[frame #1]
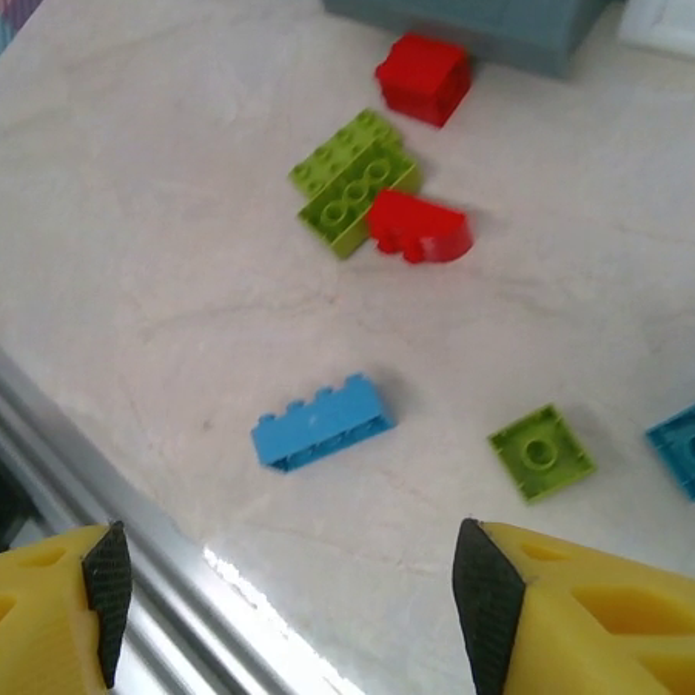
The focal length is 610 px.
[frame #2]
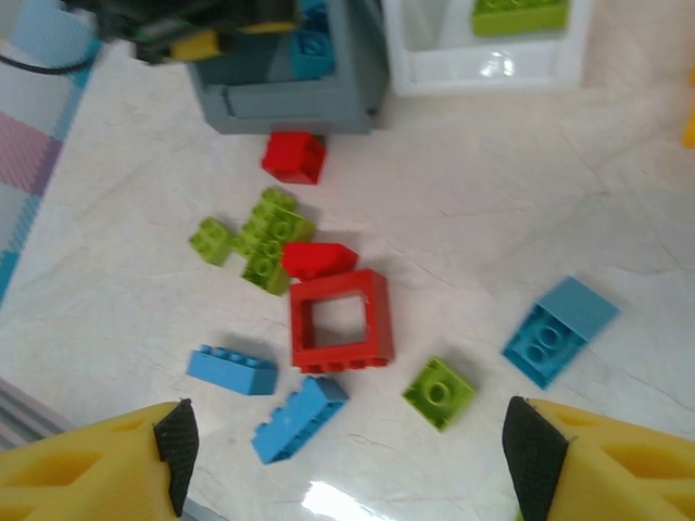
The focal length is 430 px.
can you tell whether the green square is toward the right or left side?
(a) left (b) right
a
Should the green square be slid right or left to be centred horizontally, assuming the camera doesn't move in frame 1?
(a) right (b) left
b
